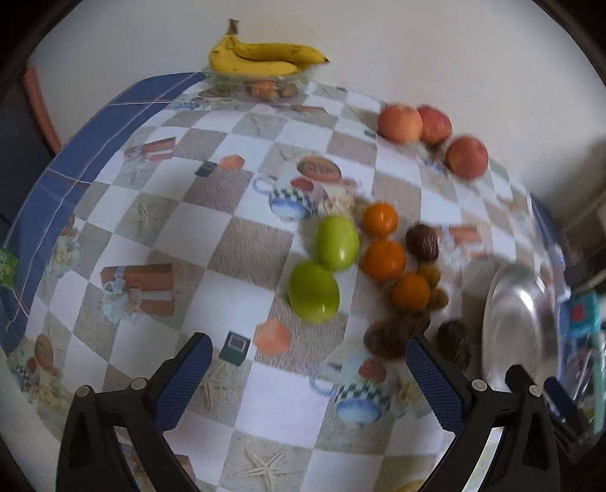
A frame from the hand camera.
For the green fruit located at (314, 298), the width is 0.04 meters.
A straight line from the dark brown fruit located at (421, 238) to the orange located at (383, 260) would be 0.06 meters long.
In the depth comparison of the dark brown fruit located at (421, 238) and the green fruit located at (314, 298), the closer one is the green fruit.
